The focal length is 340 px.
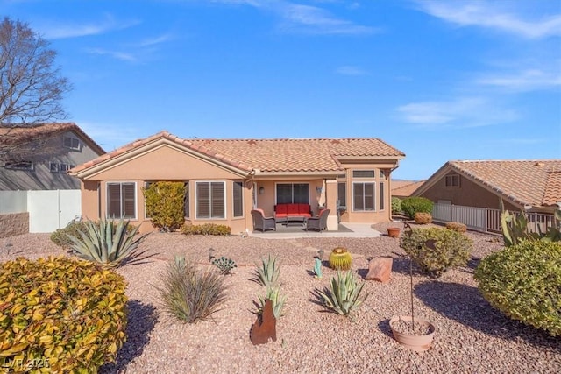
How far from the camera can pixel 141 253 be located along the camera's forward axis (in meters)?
9.62

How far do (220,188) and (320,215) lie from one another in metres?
4.75

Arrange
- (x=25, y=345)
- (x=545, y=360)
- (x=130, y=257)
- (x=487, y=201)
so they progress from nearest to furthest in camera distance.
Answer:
1. (x=25, y=345)
2. (x=545, y=360)
3. (x=130, y=257)
4. (x=487, y=201)

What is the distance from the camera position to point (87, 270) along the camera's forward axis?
4.12 meters

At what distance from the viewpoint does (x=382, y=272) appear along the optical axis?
25.2 ft

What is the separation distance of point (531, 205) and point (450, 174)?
6.53 m

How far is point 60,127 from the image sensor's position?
73.0 ft

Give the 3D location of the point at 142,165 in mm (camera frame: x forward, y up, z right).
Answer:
(15203, 986, -6210)

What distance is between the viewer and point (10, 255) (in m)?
10.3

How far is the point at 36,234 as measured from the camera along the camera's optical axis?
51.0 ft

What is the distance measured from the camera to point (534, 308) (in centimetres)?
465

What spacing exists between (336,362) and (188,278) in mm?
2631

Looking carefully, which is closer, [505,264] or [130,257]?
[505,264]

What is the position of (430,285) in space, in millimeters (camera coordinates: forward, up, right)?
(7500, -2179, 3336)

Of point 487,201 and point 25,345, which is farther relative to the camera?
point 487,201

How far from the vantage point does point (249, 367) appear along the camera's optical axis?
4.42 metres

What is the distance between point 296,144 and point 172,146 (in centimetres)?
894

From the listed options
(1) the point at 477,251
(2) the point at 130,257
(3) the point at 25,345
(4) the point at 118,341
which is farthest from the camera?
(1) the point at 477,251

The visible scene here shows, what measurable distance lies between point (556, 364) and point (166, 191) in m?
13.7

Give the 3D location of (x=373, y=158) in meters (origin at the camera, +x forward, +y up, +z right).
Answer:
(20.14, 1.67, 5.56)

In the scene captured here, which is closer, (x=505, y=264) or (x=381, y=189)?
(x=505, y=264)

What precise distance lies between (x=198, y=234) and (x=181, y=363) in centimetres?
1007

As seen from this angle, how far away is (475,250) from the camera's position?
1151 cm
